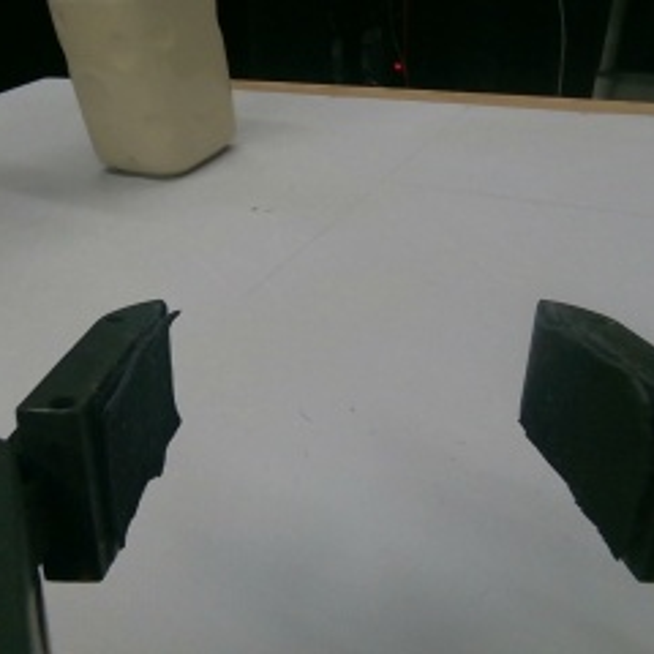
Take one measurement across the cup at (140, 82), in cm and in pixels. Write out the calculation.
Real size ≈ 9.5 cm
Edges: (78, 94), (228, 67)
Size in the image = √((228 - 78)² + (94 - 67)²) = 152 px
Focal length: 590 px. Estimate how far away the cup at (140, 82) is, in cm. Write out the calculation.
Depth = focal length × real size / size in the image = 590 × 9.5 / 152 = 36.9 cm
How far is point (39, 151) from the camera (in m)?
0.459
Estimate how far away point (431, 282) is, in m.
0.253
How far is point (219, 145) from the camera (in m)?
0.395
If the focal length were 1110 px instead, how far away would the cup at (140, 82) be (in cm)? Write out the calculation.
Depth = focal length × real size / size in the image = 1110 × 9.5 / 152 = 69.4 cm
